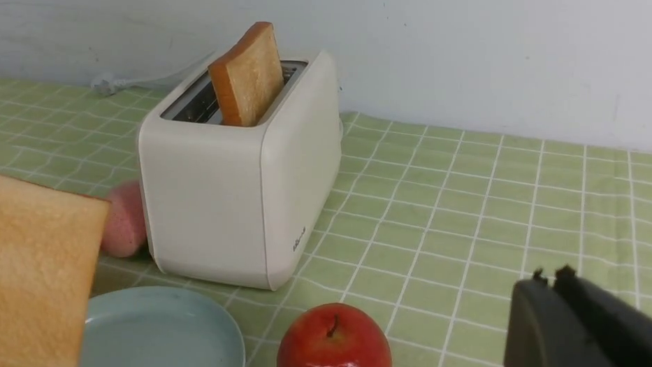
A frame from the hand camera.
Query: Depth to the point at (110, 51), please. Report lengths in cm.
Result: 98.0
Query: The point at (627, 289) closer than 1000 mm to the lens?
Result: Yes
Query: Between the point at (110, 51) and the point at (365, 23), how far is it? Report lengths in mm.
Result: 426
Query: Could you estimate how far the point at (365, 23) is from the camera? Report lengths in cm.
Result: 80.4
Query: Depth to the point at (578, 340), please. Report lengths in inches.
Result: 3.6
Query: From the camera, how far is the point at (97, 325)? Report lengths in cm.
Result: 54.2
